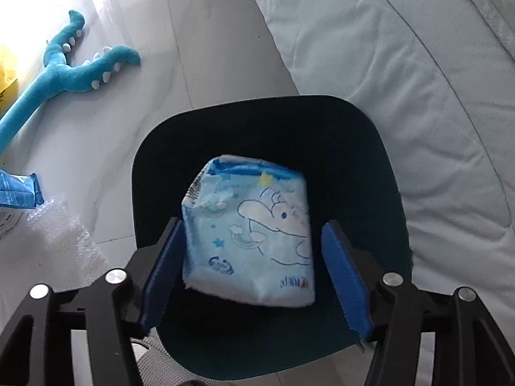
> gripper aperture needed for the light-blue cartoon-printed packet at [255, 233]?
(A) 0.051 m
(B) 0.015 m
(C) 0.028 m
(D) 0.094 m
(A) 0.051 m
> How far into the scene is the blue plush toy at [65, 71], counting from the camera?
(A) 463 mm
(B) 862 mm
(A) 463 mm
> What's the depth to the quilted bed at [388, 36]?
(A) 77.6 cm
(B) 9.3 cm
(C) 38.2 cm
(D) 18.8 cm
(D) 18.8 cm
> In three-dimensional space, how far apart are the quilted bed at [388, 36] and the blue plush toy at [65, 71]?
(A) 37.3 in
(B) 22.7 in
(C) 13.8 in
(B) 22.7 in
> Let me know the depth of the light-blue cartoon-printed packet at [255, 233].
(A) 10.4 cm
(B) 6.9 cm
(A) 10.4 cm
